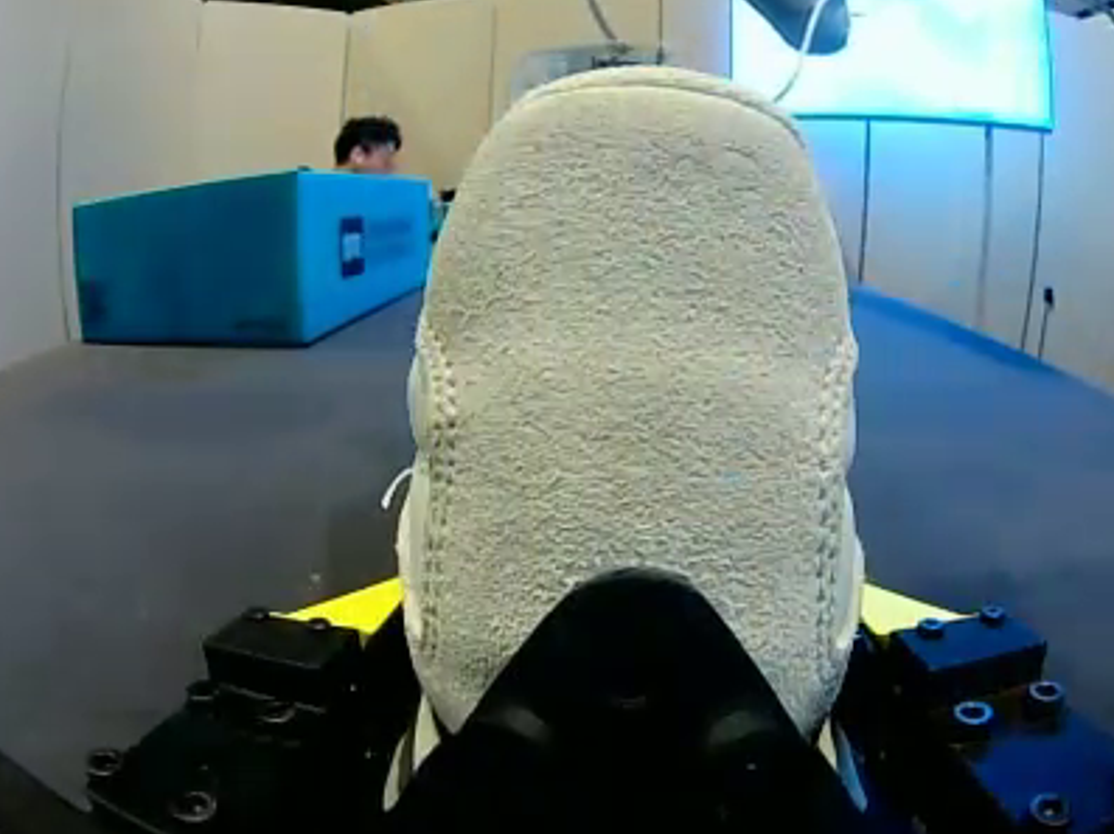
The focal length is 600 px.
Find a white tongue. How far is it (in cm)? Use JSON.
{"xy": [629, 383], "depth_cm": 8.4}
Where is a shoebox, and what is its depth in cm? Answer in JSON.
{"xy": [262, 259], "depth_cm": 40.6}
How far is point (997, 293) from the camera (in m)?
2.097
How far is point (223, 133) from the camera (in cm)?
199.1
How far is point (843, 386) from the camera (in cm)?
8.9
